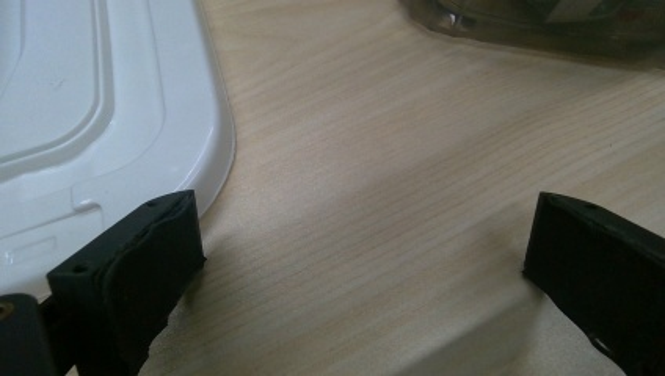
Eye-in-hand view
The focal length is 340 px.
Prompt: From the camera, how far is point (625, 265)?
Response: Roughly 62 mm.

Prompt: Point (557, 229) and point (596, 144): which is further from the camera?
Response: Point (596, 144).

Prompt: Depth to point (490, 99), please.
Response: Roughly 123 mm.

